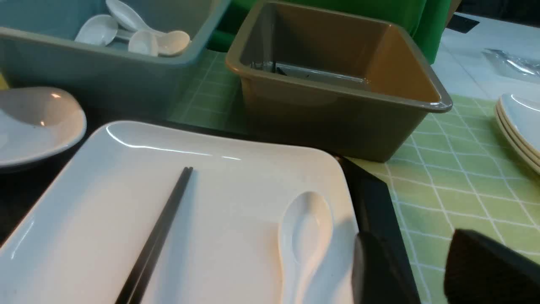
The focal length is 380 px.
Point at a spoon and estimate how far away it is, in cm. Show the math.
Pixel: (306, 225)
Edges: (279, 247), (328, 247)
Size in pixels = 328 − 279 = 49 px
Physical size ≈ 3.8 cm
Distance = focal length × physical size / size in pixels = 380 × 3.8 / 49 = 29.5 cm
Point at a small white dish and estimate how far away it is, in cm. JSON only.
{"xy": [42, 114], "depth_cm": 38.3}
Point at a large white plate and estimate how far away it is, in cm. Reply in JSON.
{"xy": [70, 250], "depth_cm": 26.6}
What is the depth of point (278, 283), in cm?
27.2
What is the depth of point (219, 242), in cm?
29.4
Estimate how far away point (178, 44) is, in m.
0.55
